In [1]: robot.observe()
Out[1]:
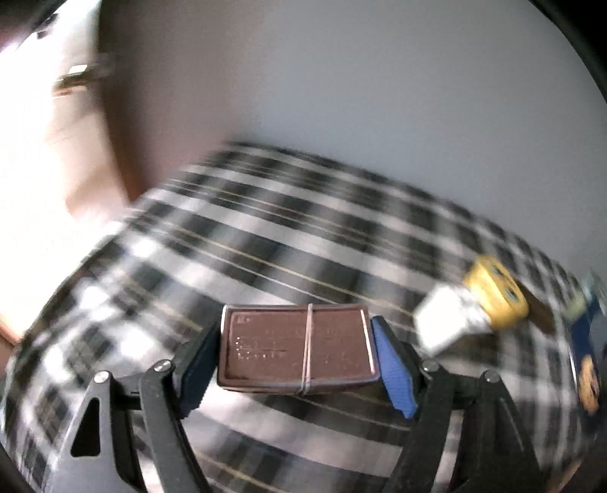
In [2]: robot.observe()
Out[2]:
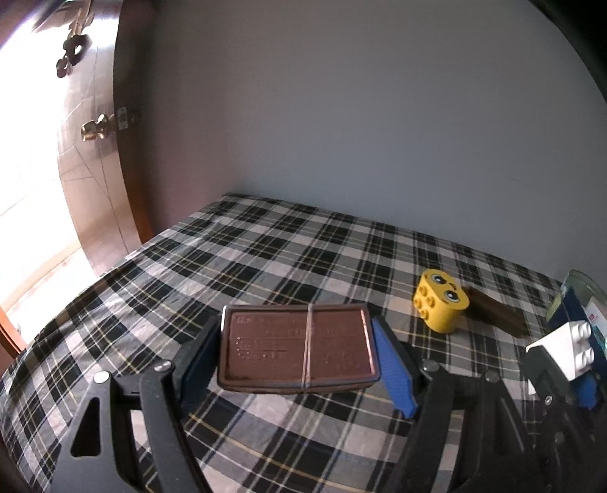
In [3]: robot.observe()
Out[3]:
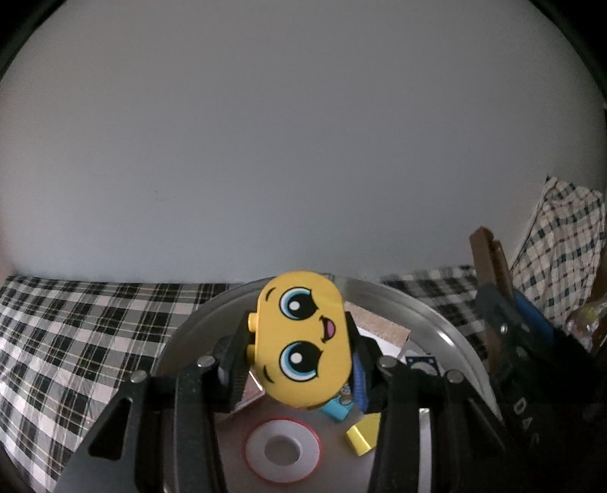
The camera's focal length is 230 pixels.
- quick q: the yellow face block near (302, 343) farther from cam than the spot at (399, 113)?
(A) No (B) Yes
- (A) No
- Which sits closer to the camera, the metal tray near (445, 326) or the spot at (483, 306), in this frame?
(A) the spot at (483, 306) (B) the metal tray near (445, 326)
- (A) the spot at (483, 306)
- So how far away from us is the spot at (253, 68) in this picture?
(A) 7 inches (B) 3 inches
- (A) 7 inches
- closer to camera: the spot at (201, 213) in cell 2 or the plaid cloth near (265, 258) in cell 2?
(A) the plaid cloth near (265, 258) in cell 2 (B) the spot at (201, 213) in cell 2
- (A) the plaid cloth near (265, 258) in cell 2
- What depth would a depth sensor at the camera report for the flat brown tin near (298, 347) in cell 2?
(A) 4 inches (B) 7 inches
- (A) 4 inches
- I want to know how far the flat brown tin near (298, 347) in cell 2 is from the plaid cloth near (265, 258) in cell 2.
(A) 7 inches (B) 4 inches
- (A) 7 inches
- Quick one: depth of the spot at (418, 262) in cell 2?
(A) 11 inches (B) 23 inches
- (A) 11 inches
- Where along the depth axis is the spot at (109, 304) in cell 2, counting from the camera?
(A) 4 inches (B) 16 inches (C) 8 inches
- (C) 8 inches
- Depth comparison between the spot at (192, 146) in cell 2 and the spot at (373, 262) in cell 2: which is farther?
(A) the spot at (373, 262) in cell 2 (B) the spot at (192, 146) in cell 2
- (B) the spot at (192, 146) in cell 2
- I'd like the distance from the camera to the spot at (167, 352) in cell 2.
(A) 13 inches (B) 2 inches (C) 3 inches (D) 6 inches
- (D) 6 inches
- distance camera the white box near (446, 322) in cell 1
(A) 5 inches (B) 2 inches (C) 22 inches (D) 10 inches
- (A) 5 inches
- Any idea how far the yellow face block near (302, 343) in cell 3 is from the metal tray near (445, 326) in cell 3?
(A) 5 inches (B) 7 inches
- (B) 7 inches
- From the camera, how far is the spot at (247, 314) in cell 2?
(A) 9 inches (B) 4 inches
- (B) 4 inches
